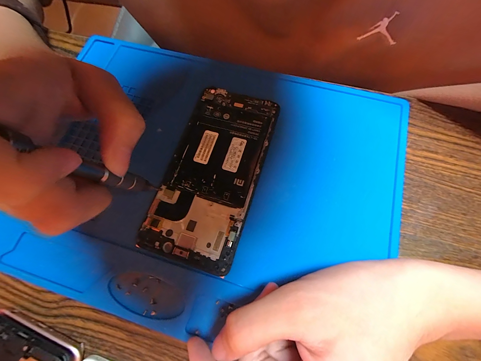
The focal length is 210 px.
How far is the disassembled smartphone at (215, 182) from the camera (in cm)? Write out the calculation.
Opposite edges: (236, 93), (179, 262)
Real size parallel to the image plane ≈ 14.6 cm
Size in pixels = √((236 - 179)² + (262 - 93)²) = 178 px
Distance from the camera = focal length × real size / size in pixels = 210 × 14.6 / 178 = 17.2 cm
